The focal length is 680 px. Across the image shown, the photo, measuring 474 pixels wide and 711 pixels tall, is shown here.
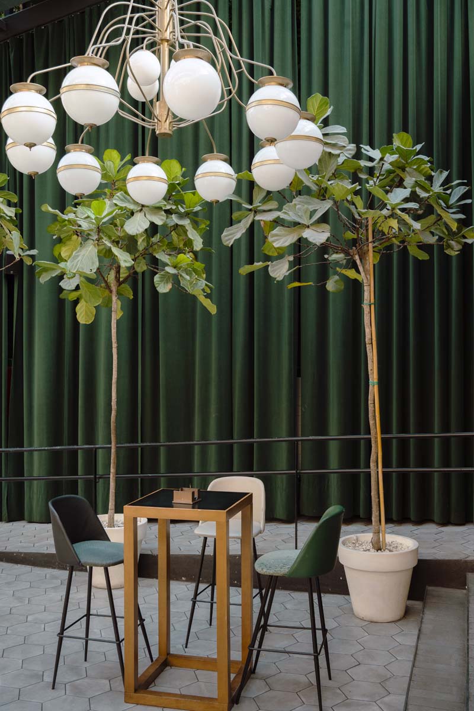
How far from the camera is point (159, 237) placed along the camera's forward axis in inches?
164

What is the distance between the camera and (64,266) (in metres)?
3.70

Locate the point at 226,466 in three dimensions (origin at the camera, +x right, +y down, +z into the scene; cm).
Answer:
(-9, 91, 561)

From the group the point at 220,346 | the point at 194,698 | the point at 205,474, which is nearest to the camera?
the point at 194,698

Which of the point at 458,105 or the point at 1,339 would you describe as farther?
the point at 1,339

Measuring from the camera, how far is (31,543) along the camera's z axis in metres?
5.21

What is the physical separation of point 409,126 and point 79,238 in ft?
9.14

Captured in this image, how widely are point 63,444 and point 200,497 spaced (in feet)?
11.1

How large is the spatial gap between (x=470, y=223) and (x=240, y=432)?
2.40 m

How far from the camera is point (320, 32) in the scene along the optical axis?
18.0ft

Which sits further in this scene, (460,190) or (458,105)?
(458,105)

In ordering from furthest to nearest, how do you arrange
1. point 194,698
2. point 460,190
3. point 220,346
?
point 220,346
point 460,190
point 194,698

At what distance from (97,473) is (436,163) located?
3.73 meters

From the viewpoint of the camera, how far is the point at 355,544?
3.77 metres

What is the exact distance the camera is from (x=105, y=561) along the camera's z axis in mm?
2998

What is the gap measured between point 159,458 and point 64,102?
4.06 meters

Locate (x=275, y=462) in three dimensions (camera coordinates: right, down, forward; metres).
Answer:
(0.31, 0.86, 5.48)

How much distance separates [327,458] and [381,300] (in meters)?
1.30

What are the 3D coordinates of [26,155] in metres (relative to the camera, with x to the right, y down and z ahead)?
(-0.75, -0.72, 2.46)

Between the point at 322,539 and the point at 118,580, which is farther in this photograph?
the point at 118,580

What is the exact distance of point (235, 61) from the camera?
20.2ft

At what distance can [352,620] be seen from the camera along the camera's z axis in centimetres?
365

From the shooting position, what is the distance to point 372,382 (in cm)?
362
